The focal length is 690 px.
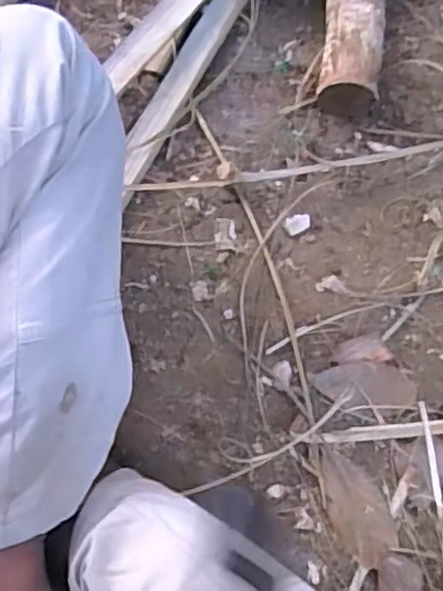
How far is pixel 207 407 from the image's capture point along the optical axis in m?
0.625

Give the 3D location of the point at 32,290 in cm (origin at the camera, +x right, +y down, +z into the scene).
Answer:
(-11.7, -0.3, 42.0)

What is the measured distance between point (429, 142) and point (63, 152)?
1.413 ft

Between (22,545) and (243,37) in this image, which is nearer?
(22,545)

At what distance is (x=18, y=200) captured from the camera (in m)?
0.418

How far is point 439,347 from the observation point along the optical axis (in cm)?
65.8

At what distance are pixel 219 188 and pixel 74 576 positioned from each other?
39.6 cm

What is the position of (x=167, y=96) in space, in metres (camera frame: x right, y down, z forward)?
(-0.056, -0.204, 0.700)

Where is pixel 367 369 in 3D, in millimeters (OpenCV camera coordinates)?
(135, 68, 639)

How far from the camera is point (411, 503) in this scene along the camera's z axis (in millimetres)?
599

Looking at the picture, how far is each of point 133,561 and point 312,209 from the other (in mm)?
396

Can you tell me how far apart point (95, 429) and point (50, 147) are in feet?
0.640

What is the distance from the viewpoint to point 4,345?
419 mm

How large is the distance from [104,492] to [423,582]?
0.287 meters

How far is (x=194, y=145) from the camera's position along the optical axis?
71.4cm

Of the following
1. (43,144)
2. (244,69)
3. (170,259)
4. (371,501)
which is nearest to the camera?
(43,144)

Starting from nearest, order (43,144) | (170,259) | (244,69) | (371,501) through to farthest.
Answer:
(43,144) < (371,501) < (170,259) < (244,69)

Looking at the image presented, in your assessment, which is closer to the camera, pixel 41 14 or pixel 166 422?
pixel 41 14

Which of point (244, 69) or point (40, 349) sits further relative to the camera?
point (244, 69)

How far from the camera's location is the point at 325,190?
0.708 m

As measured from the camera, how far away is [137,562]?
0.443m

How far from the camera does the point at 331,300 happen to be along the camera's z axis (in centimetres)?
66.6

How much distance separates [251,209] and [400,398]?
23.5cm
